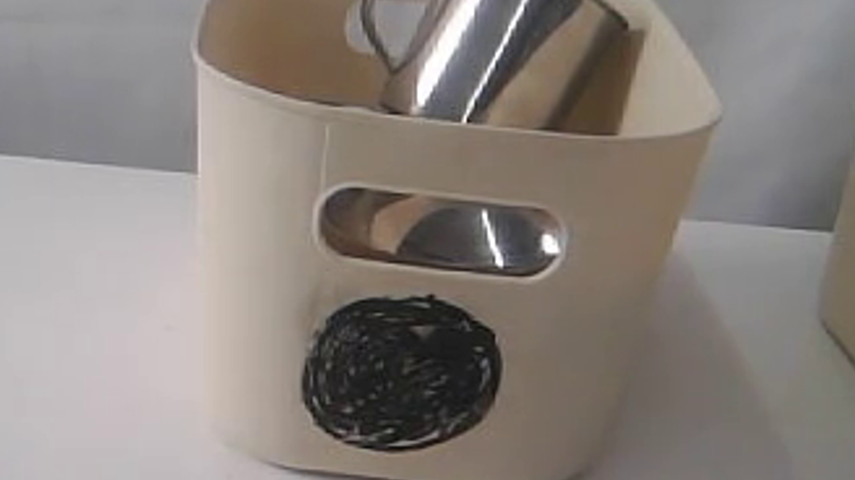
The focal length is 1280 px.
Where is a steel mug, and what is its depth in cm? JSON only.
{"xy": [504, 53], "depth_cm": 53.1}
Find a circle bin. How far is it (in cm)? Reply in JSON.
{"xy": [363, 366], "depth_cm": 43.7}
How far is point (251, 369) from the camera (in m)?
0.452
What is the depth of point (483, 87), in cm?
53.9
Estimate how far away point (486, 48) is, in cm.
53.3
